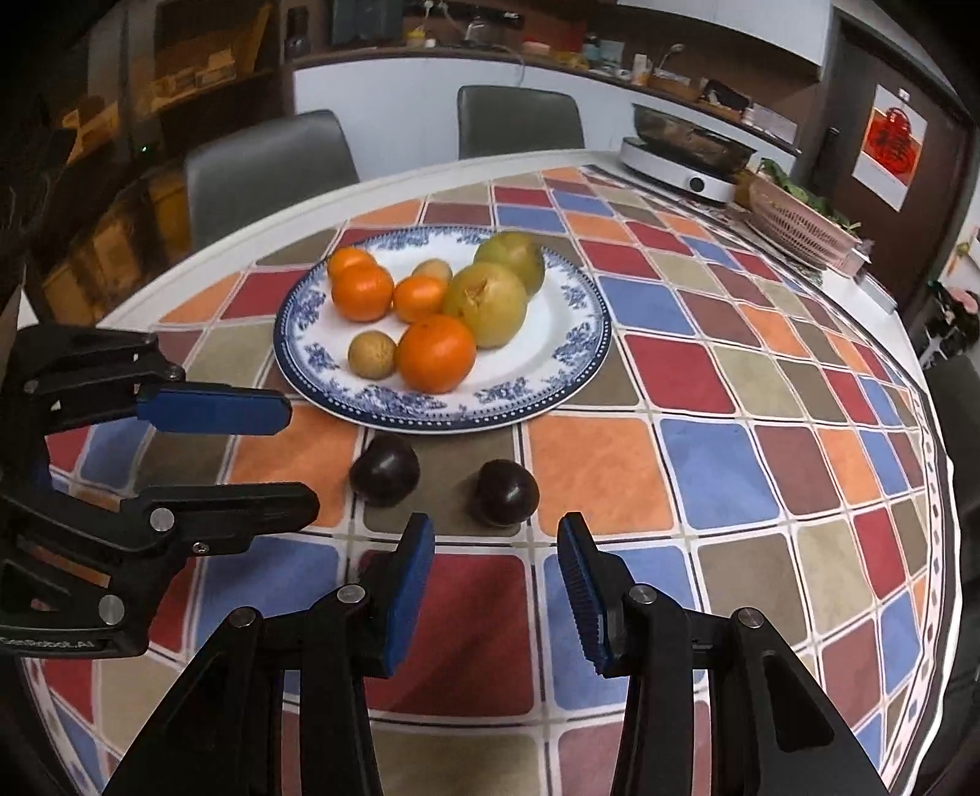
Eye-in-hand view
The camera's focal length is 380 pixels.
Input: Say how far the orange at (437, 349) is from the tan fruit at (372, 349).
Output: 0.037 m
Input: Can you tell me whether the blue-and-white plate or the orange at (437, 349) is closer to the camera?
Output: the orange
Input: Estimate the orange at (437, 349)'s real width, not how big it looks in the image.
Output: 0.040 m
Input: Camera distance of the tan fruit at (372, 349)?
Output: 0.183 m
